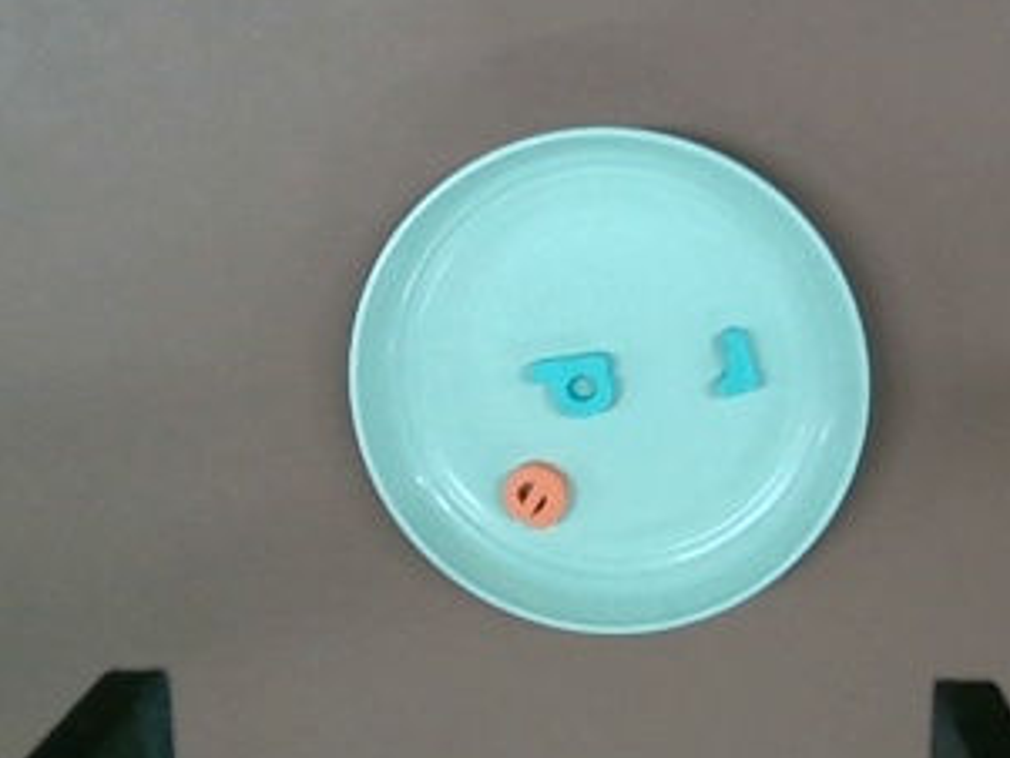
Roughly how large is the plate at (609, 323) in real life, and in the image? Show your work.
True span ~ 19.9 cm
Edges: (350, 380), (867, 380)
Apparent span = 867 - 350 = 517 px
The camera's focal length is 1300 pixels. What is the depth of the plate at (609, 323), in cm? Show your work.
Depth = focal length * true span / apparent span = 1300 * 19.9 / 517 = 50.0 cm
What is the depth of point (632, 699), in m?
0.543
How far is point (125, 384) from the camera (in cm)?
53.7
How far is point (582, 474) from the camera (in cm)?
52.3
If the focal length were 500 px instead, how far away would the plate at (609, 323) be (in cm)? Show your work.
Depth = focal length * true span / apparent span = 500 * 19.9 / 517 = 19.2 cm
